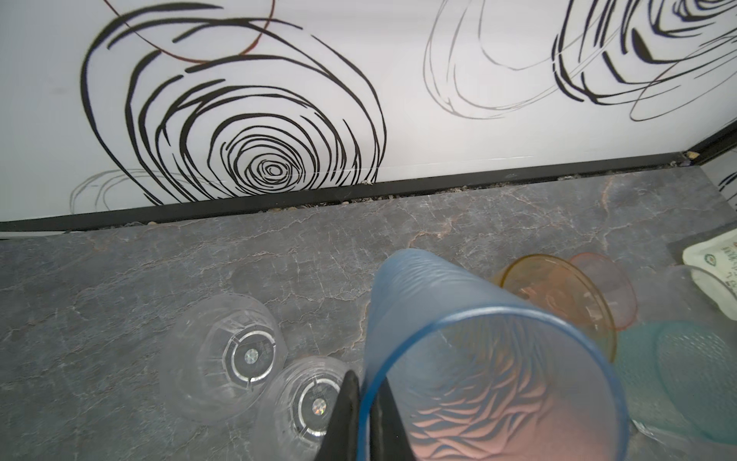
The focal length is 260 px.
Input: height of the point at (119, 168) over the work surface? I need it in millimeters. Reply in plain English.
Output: Relative to the work surface, the height of the point at (119, 168) is 39 mm.
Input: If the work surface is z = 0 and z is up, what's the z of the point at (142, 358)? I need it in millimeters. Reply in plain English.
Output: Relative to the work surface, the height of the point at (142, 358) is 0 mm.
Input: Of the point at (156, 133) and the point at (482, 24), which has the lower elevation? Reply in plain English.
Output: The one that's lower is the point at (156, 133).
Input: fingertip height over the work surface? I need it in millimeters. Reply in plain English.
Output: The fingertips are 202 mm off the work surface.
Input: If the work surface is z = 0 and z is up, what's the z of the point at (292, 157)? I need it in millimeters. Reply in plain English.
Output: Measured up from the work surface, the point at (292, 157) is at 34 mm.
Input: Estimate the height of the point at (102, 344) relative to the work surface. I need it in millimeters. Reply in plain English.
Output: Measured up from the work surface, the point at (102, 344) is at 0 mm.
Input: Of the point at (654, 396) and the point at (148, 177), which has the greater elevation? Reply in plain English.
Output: Of the point at (654, 396) and the point at (148, 177), the point at (654, 396) is higher.
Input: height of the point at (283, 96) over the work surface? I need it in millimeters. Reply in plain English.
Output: The point at (283, 96) is 114 mm above the work surface.
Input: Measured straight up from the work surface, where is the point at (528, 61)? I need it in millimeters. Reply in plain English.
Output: The point at (528, 61) is 145 mm above the work surface.
